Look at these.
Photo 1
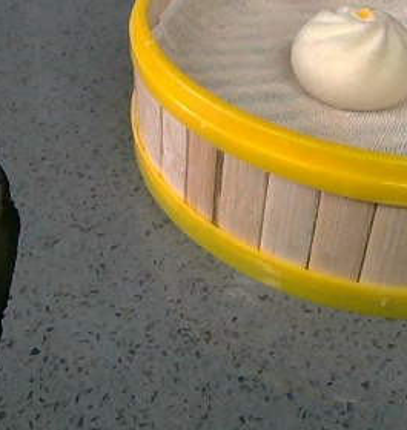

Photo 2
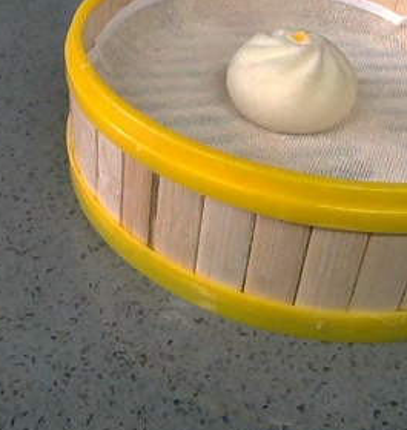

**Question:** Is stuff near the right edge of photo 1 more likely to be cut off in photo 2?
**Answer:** no

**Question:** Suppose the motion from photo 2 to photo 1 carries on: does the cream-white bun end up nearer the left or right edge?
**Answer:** right

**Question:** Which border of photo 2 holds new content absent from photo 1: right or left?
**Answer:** right

